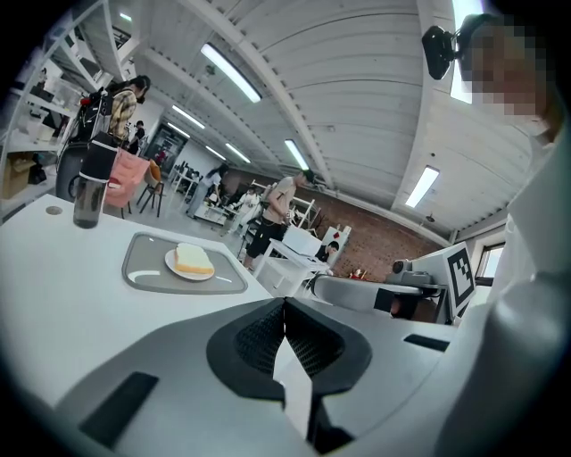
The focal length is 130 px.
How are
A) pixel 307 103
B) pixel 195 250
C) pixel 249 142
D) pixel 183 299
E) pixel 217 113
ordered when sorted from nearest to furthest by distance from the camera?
pixel 183 299 < pixel 195 250 < pixel 307 103 < pixel 217 113 < pixel 249 142

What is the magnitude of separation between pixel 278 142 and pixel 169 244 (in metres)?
3.921

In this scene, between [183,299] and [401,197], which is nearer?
[183,299]

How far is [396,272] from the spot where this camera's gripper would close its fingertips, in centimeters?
14.0

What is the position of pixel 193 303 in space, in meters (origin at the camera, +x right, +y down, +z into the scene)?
(-0.212, 0.174, 0.257)

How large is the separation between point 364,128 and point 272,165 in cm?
372.2

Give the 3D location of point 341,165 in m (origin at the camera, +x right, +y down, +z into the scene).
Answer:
(1.394, -1.561, 2.977)

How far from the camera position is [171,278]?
0.278 meters

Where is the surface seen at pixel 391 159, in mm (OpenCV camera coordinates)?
(1900, -1247, 1871)

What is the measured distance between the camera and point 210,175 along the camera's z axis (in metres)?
2.946

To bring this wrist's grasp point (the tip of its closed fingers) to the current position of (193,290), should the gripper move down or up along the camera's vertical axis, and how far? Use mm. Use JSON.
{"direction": "down", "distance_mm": 101}

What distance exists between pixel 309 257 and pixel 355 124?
217.8 centimetres

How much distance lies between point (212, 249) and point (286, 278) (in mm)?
988

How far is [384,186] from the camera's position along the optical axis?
2711 mm

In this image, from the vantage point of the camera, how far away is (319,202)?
14.051 ft

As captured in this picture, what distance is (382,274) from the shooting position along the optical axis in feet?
9.718

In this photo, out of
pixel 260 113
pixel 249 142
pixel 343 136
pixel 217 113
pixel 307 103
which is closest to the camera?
pixel 307 103

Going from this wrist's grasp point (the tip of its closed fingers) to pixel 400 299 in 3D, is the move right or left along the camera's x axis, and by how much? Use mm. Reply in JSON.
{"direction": "right", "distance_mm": 96}

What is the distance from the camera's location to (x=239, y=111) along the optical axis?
8.651ft

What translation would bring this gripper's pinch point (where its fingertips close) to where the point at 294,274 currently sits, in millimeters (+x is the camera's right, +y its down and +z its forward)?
(113, 450, 1354)

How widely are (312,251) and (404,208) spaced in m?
3.064

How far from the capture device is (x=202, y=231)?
2.673 meters

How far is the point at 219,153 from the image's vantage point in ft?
15.932

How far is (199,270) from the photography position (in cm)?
34.8

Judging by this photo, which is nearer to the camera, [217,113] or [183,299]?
[183,299]

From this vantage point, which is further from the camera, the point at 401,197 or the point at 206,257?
the point at 401,197

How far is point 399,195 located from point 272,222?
2.625 m
